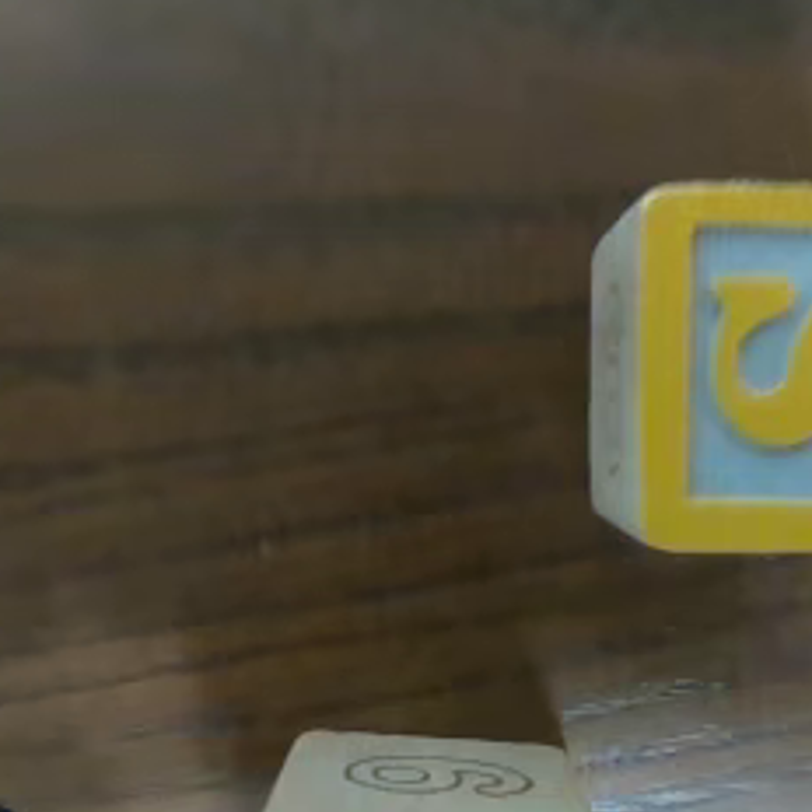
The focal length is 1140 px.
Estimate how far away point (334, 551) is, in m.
0.123
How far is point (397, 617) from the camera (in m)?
0.123
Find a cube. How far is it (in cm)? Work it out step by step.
Position in the image: (796, 299)
Endpoints: (791, 549), (797, 185)
Span in pixels = √((797 - 791)² + (549 - 185)²) = 364 px
Actual span ≈ 3.0 cm
Depth = focal length · actual span / span in pixels = 1140 · 3.0 / 364 = 9.4 cm
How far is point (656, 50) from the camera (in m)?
0.122
